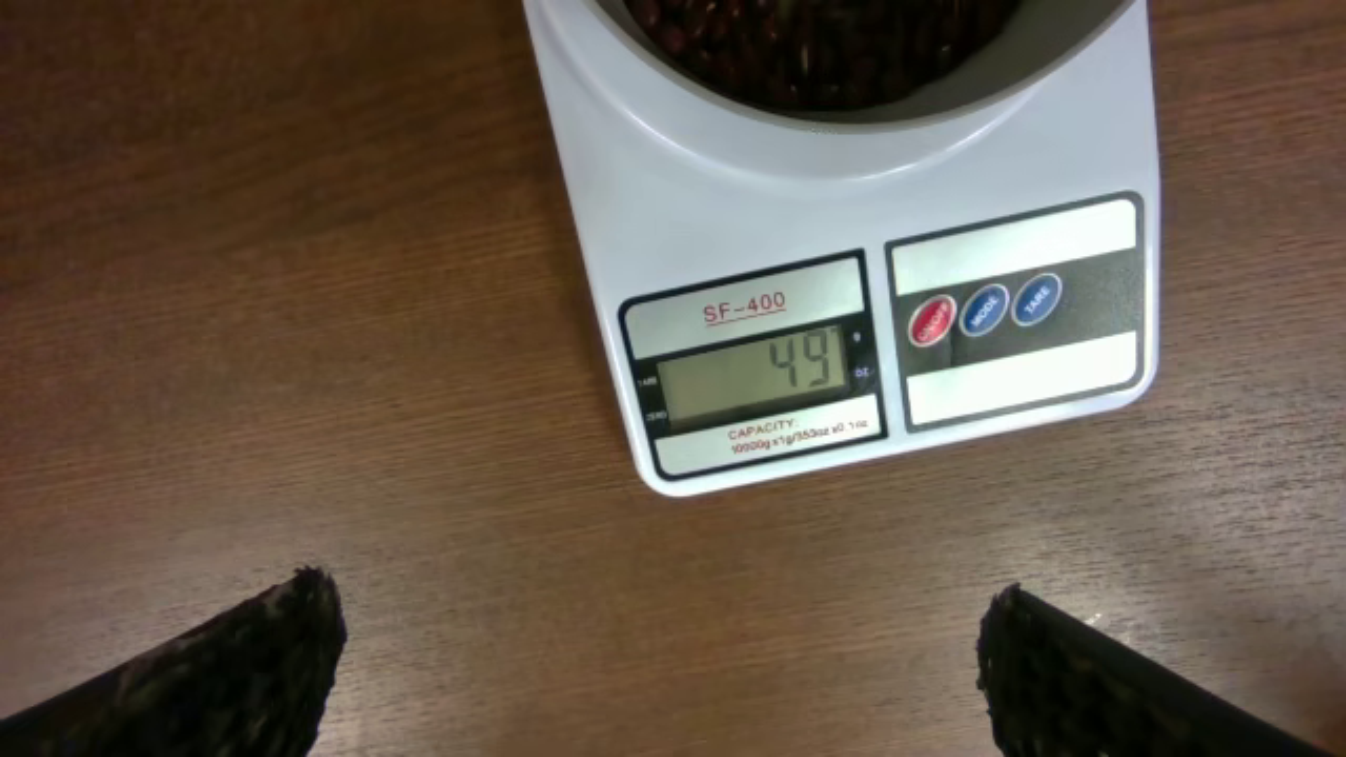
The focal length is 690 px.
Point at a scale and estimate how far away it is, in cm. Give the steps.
Location: (871, 270)
Edges: (583, 248), (1157, 248)
Span in the image = 1157 - 583 = 574 px
Real span: about 15.5 cm
Depth = focal length * real span / span in the image = 690 * 15.5 / 574 = 18.6 cm
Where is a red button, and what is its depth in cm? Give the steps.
Location: (936, 314)
Edges: (911, 341), (953, 300)
Span in the image = sqrt((953 - 911)^2 + (341 - 300)^2) = 59 px
Real span: about 1.6 cm
Depth = focal length * real span / span in the image = 690 * 1.6 / 59 = 18.7 cm
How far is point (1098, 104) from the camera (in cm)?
17.4
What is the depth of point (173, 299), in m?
0.212
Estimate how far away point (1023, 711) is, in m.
0.088
